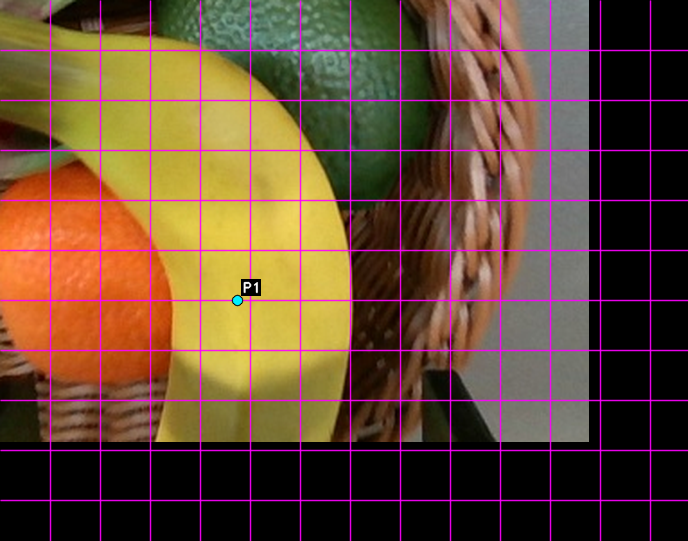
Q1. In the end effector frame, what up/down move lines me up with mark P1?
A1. 3.3 centimeters up

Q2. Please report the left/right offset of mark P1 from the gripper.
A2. 0.3 centimeters to the right

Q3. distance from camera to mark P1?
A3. 13.1 centimeters

